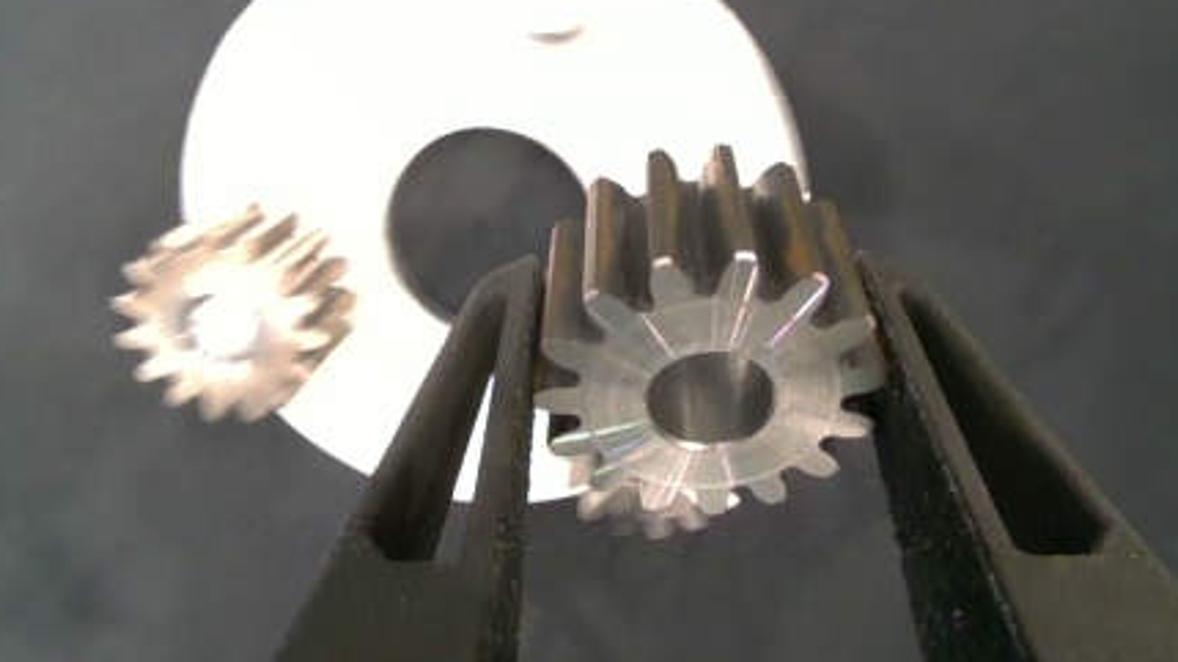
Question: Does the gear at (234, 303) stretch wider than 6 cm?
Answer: No.

